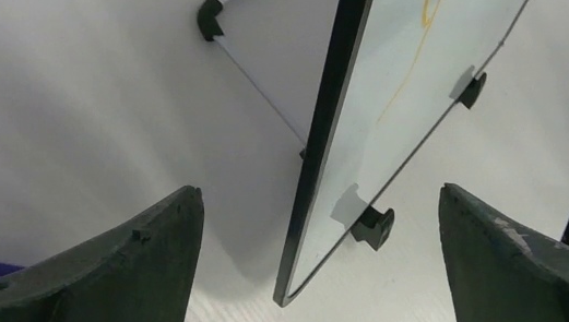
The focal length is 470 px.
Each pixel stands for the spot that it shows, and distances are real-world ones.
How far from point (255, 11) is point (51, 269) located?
0.229 metres

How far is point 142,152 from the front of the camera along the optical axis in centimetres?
23.4

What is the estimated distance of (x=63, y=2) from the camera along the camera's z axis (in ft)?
0.746

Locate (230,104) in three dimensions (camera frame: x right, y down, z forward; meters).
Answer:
(-0.029, -0.032, 0.266)

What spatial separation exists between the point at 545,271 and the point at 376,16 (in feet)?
0.195

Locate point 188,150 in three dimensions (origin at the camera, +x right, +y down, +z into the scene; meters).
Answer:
(-0.049, -0.006, 0.247)

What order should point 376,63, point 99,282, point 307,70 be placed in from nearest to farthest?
1. point 99,282
2. point 376,63
3. point 307,70

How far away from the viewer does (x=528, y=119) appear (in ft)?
1.440

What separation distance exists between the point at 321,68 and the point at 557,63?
0.343m

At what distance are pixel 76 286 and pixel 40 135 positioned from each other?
6.11 inches

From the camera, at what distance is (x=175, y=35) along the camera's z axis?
25.5cm

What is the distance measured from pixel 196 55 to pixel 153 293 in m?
0.176

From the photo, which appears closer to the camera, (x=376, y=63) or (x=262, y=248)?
(x=376, y=63)

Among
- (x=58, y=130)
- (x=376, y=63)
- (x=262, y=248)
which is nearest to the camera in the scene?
(x=376, y=63)

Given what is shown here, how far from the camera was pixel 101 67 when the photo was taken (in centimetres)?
23.1

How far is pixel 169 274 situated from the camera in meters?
0.119

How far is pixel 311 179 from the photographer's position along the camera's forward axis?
0.140 m

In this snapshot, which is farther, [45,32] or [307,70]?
[307,70]

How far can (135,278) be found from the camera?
0.099 m

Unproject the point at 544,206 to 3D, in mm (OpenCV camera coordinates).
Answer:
(243, 43, 422)

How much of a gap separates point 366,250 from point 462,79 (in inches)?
5.11

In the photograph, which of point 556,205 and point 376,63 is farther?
point 556,205

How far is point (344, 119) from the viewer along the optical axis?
126 millimetres
